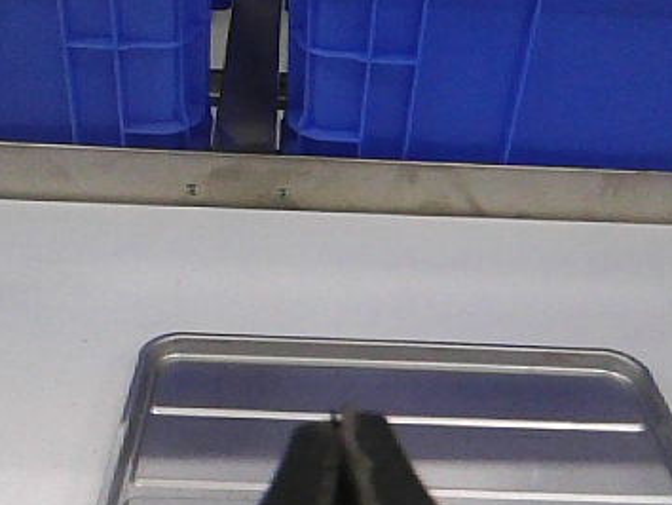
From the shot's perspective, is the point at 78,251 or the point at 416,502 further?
the point at 78,251

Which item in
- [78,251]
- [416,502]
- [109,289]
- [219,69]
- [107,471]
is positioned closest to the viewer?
[416,502]

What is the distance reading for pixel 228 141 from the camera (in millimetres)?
588

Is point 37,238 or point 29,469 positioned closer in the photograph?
point 29,469

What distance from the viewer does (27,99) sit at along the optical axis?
55.7 centimetres

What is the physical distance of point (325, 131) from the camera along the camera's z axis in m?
0.580

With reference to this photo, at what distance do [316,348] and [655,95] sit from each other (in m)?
0.272

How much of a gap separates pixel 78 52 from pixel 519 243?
0.932 ft

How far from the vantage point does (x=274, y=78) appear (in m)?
0.662

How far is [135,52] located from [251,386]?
22.4 centimetres

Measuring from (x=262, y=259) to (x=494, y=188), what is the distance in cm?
15.9

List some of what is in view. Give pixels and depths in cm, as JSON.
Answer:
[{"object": "grey metal tray", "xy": [223, 374], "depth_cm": 43.2}]

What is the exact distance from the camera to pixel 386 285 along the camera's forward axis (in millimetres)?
516

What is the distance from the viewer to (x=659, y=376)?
0.459 m

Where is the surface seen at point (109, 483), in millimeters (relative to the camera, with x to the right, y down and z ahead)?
(-87, 89, 362)

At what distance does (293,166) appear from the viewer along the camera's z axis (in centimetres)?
57.7

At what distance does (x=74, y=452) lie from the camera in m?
0.384

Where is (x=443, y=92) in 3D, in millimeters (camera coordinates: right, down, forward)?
(65, -97, 563)
